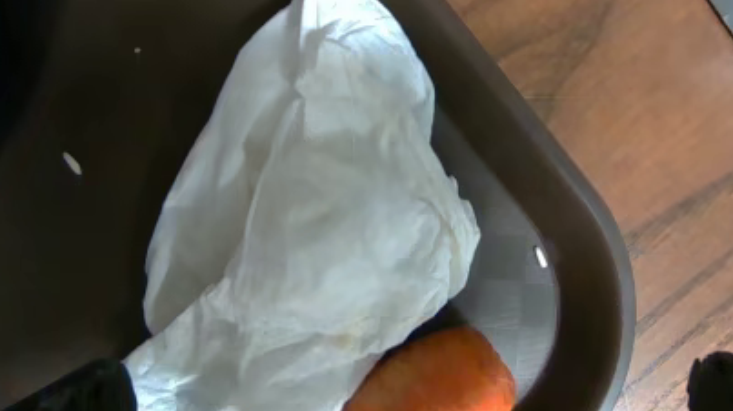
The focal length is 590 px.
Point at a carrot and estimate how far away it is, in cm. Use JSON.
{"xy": [413, 406], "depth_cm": 12.7}
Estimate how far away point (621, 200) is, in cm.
16.8
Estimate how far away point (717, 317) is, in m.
0.170
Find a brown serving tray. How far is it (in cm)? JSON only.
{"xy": [564, 242], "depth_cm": 15.7}
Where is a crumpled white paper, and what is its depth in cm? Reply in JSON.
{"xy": [301, 233], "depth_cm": 12.5}
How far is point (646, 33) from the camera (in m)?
0.173
